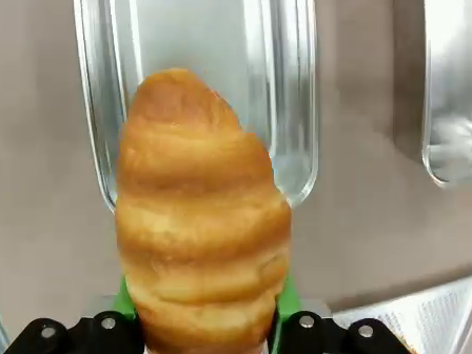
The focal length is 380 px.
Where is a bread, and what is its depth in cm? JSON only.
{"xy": [202, 216], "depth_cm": 9.2}
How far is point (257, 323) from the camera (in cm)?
10.5
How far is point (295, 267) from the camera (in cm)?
30.7
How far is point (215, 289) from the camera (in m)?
0.096
